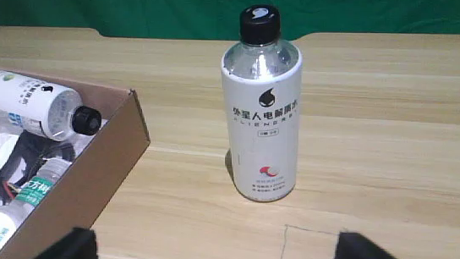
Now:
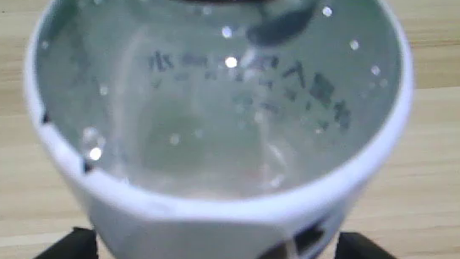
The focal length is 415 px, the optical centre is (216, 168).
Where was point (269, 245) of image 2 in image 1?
[261, 94]
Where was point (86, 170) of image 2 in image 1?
[229, 74]
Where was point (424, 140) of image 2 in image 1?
[389, 142]
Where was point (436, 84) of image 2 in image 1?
[409, 119]
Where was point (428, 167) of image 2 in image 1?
[386, 153]
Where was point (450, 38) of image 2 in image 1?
[428, 99]
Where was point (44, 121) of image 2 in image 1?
[224, 66]
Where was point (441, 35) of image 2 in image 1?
[424, 97]
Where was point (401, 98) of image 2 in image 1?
[292, 69]
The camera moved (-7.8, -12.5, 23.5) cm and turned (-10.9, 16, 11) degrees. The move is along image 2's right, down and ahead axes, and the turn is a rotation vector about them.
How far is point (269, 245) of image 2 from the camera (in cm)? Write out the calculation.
In image 1: (261, 94)
Lens distortion: small
With the camera's turn undone = (261, 94) rotated by (10.9, -16, -11) degrees = (120, 11)
Disparity in y = 11 - 245 = -234 px
Pixels from centre = 11 - 168 = -157 px
Depth = (focal length * move down - pixels from centre * move ahead) / disparity = (415 * (-12.5) - (-157) * 23.5) / (-234) = (-5187.5 - (-3689.5)) / (-234) = -1498 / (-234) = 6.4 cm
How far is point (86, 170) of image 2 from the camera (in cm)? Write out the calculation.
In image 1: (229, 74)
Lens distortion: small
With the camera's turn undone = (229, 74) rotated by (10.9, -16, -11) degrees = (79, -8)
Disparity in y = -8 - 170 = -178 px
Pixels from centre = -8 - 168 = -176 px
Depth = (focal length * move down - pixels from centre * move ahead) / disparity = (415 * (-12.5) - (-176) * 23.5) / (-178) = (-5187.5 - (-4136)) / (-178) = -1051.5 / (-178) = 5.9 cm
